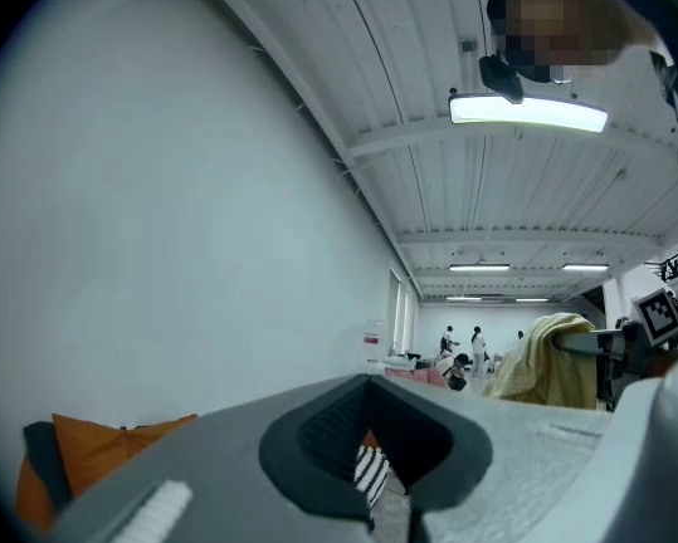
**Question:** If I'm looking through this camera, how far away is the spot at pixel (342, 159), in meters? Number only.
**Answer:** 1.658

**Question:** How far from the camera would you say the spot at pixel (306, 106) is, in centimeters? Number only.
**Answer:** 133.6

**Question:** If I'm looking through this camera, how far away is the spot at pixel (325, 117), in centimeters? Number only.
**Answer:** 129.1

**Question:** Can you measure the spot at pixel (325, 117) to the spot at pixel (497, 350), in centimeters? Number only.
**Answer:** 588.3

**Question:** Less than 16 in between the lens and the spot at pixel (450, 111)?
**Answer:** no

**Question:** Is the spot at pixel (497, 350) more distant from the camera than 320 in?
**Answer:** no

